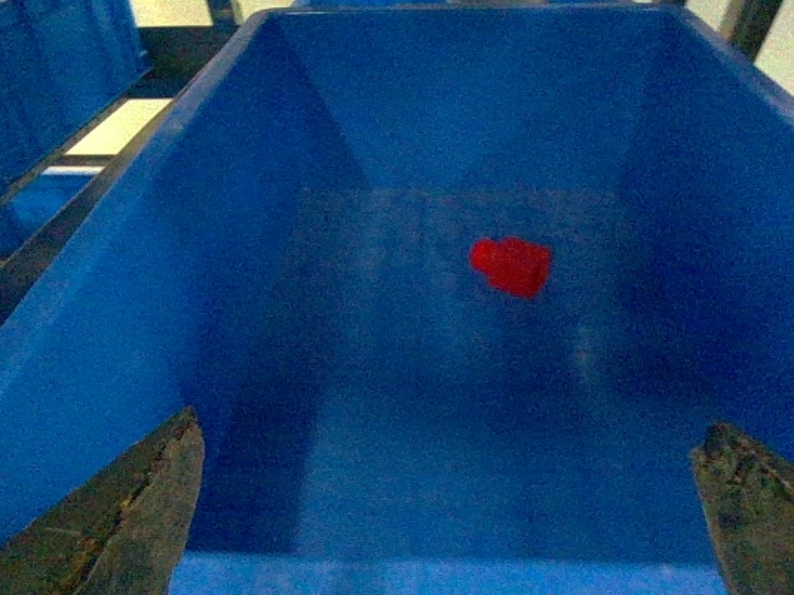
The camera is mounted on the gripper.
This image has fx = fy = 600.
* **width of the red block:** 4 centimetres
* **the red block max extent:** 6 centimetres
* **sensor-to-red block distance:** 46 centimetres
